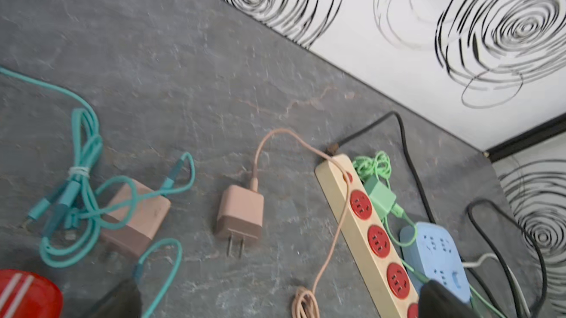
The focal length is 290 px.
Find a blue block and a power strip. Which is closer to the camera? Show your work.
Blue block: pixel (431, 254), depth ~ 39.8 cm
Power strip: pixel (393, 293), depth ~ 32.9 cm
Compare the depths: 32.9 < 39.8
Closer: power strip
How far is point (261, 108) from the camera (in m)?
0.399
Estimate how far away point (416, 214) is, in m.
0.477
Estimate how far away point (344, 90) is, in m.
0.540
